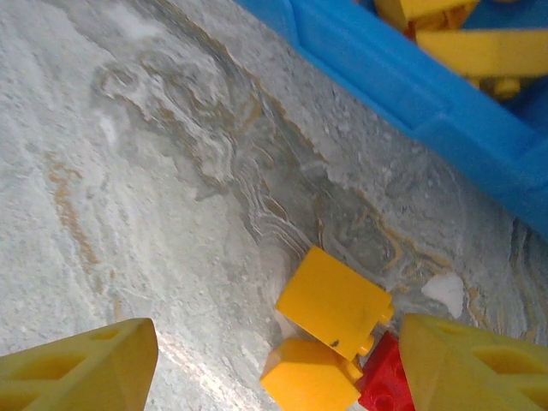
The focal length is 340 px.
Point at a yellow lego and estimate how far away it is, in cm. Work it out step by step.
Location: (337, 306)
Edge pixels: (293, 276), (372, 329)
Size in pixels = sqrt((372 - 293)**2 + (329 - 276)**2) = 95 px
Physical size ~ 3.8 cm
Distance = focal length * physical size / size in pixels = 340 * 3.8 / 95 = 13.6 cm
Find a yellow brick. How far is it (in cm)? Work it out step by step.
Location: (305, 376)
Edge pixels: (262, 375), (361, 375)
Size in pixels = 361 - 262 = 99 px
Physical size ~ 4.2 cm
Distance = focal length * physical size / size in pixels = 340 * 4.2 / 99 = 14.4 cm
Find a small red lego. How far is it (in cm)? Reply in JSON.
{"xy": [383, 387], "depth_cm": 14.5}
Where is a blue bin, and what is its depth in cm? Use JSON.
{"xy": [495, 143], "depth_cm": 11.3}
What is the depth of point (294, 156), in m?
0.177
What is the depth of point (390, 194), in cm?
17.0
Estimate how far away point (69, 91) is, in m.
0.195
